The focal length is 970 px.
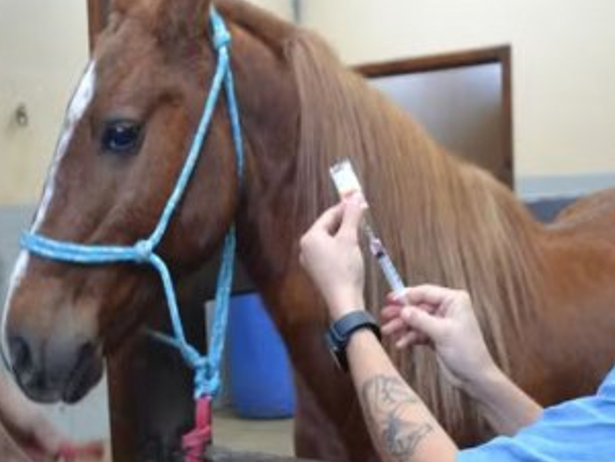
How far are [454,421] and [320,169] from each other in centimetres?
39

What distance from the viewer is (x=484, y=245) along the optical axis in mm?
1446

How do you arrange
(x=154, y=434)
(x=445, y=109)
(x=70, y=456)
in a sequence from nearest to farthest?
(x=154, y=434) → (x=70, y=456) → (x=445, y=109)

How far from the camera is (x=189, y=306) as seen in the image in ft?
4.50

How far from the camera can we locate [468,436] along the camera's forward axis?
4.36ft

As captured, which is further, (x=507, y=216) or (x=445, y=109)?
(x=445, y=109)

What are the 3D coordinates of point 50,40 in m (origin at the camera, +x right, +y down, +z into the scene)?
(-1.32, -0.97, 5.03)

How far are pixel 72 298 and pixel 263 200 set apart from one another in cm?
31

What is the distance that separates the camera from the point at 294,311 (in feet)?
4.58

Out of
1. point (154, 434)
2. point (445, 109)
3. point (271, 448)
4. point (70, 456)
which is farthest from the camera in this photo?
point (445, 109)

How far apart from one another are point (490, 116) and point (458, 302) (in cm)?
502

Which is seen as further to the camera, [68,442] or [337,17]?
[337,17]

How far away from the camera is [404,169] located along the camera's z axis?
1.39 meters

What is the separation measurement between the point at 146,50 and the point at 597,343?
86cm

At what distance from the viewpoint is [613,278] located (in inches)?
67.2

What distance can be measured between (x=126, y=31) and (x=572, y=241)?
3.17 feet

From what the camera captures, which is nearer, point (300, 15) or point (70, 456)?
point (70, 456)

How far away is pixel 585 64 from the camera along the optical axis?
5314 mm

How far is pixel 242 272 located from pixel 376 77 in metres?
4.93

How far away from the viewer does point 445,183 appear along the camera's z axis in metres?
1.44

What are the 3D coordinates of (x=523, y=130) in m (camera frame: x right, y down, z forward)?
(1.23, -0.57, 5.57)

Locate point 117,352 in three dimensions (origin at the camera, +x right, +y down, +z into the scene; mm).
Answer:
(-247, 158, 1258)

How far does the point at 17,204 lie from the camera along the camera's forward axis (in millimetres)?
4822
